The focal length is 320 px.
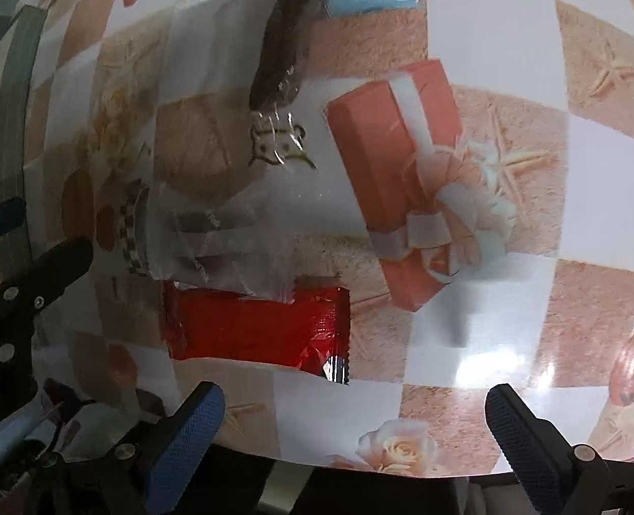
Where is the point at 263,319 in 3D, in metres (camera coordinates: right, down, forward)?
(-0.025, 0.028, 0.144)

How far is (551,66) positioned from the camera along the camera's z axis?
0.296 feet

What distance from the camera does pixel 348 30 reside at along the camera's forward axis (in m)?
0.108

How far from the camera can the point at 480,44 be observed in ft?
0.323

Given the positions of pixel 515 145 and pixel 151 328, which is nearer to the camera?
pixel 515 145

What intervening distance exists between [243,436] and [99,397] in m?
0.151

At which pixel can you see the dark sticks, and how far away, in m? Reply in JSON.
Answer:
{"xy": [281, 51], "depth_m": 0.114}

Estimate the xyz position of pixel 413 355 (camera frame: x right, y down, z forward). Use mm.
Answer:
(42, 43, 131)

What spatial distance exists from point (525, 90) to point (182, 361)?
0.216 meters

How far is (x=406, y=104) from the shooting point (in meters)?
0.111

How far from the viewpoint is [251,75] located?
11.9cm

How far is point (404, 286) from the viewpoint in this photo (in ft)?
0.413

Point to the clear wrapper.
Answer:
(228, 247)

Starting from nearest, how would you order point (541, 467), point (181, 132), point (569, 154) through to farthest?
point (541, 467) < point (569, 154) < point (181, 132)

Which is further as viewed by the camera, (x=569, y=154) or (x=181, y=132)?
(x=181, y=132)

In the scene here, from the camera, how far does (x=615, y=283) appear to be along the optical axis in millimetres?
98

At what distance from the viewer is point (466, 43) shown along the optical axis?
100mm

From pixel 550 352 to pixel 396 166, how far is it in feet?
0.361

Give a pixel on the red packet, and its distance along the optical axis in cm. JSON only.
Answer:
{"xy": [259, 328], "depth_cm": 14.5}

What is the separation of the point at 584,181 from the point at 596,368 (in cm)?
9.5
